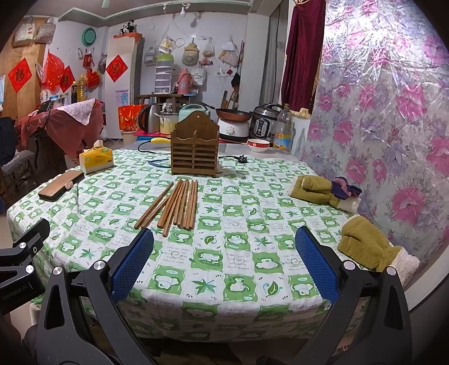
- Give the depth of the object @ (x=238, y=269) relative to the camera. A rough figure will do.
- 22 centimetres
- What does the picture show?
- A robot gripper reaches over a table with a green-and-white patterned cloth, holding wooden sticks, a slatted wooden holder and some gloves or cloths, in a cluttered kitchen-like room.
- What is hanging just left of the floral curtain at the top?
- It is a dark red curtain.
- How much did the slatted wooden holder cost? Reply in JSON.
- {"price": null, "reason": "can't tell from the photo"}
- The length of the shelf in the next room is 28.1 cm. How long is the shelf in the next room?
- 28.1 cm
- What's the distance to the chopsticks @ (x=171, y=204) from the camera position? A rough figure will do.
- 35 centimetres
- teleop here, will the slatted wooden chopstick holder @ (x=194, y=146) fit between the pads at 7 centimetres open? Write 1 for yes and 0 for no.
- 0
